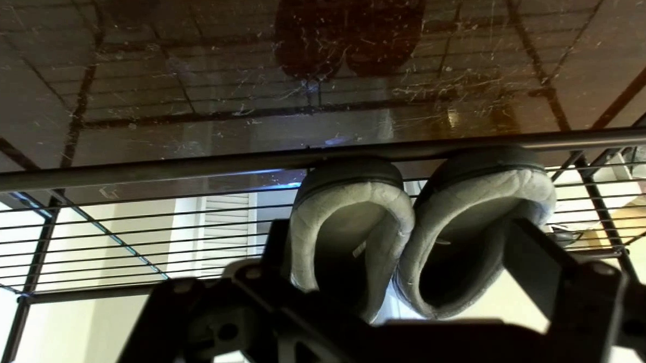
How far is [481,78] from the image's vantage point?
0.449 metres

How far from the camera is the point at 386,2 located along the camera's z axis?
35.6 centimetres

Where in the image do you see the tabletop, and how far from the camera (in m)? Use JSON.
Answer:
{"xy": [219, 93], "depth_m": 0.441}

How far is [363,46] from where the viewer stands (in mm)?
399

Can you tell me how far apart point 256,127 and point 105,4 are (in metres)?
0.210

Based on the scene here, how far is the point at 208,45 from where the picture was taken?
38.1 centimetres

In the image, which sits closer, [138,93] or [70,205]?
[138,93]

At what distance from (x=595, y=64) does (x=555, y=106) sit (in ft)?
0.229

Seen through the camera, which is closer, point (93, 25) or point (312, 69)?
point (93, 25)

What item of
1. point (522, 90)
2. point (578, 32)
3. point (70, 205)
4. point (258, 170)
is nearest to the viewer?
point (258, 170)

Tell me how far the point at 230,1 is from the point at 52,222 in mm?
482

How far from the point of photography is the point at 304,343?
0.304ft

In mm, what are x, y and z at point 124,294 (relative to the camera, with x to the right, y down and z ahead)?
(-264, 150, 528)

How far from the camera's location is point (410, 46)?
402mm

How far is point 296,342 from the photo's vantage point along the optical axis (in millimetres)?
95

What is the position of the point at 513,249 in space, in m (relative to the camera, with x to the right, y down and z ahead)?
(0.073, 0.026, 0.152)

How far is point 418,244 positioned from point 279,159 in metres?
0.125

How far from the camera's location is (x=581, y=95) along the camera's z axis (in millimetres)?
483
